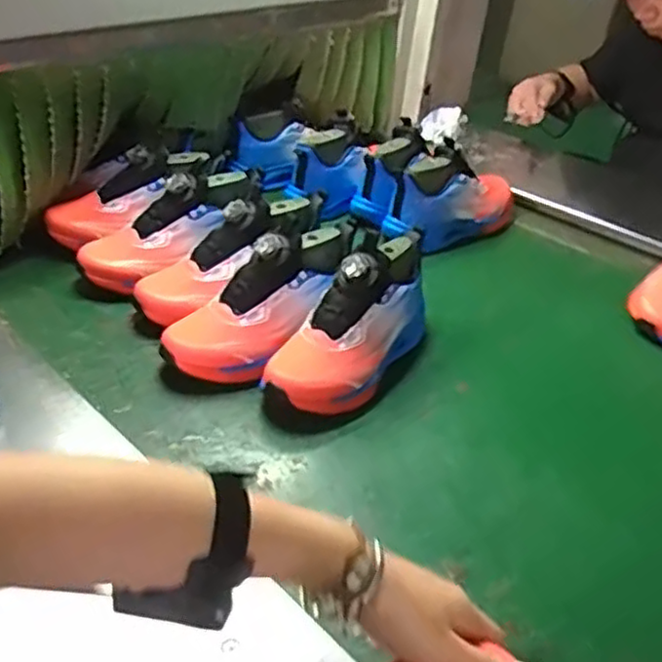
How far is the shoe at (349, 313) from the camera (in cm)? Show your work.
Edge pixels: (420, 234), (292, 408)
True size across the view ≈ 23.3 cm
Size in the image = sqrt((420 - 292)^2 + (408 - 234)^2) = 216 px
Focal length ≈ 700 px
Distance from the camera = focal length * true size / size in the image = 700 * 23.3 / 216 = 75.5 cm
